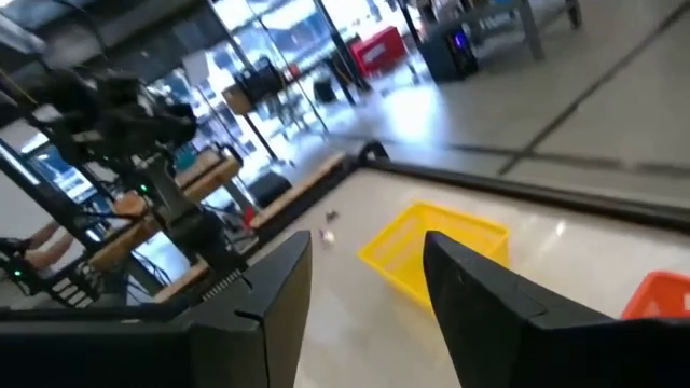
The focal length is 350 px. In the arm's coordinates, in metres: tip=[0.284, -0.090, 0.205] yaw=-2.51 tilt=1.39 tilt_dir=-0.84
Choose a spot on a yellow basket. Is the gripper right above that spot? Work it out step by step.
Yellow basket: pixel (394, 251)
Spot straight below the gripper: below the image
Error right in the image: about -0.059 m
Error up in the image: about 0.241 m
Image right, in the arm's axes = (cos(yaw), sin(yaw)) = (cos(-2.51), sin(-2.51)) = (-0.807, -0.590)
Image up, in the arm's axes = (-sin(yaw), cos(yaw)) = (0.590, -0.807)
Move = error right * image right + error up * image up = -0.059 * (-0.807, -0.590) + 0.241 * (0.590, -0.807) = (0.190, -0.160) m
New position = tip + move = (0.284, -0.090) + (0.190, -0.160) = (0.474, -0.250) m
Length of the move = sqrt(0.190^2 + (-0.160)^2) = 0.248 m
Lined up (within 0.02 m)? 0.248 >= 0.02, so no
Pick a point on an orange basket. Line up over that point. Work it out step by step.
Orange basket: pixel (660, 300)
Spot straight below the gripper: below the image
Error right in the image: about 0.126 m
Error up in the image: about 0.079 m
Image right, in the arm's axes = (cos(yaw), sin(yaw)) = (cos(-2.51), sin(-2.51)) = (-0.807, -0.590)
Image up, in the arm's axes = (-sin(yaw), cos(yaw)) = (0.590, -0.807)
Move = error right * image right + error up * image up = 0.126 * (-0.807, -0.590) + 0.079 * (0.590, -0.807) = (-0.055, -0.138) m
New position = tip + move = (0.284, -0.090) + (-0.055, -0.138) = (0.229, -0.228) m
Length of the move = sqrt((-0.055)^2 + (-0.138)^2) = 0.149 m
Lined up already (within 0.02 m)? 0.149 >= 0.02, so no
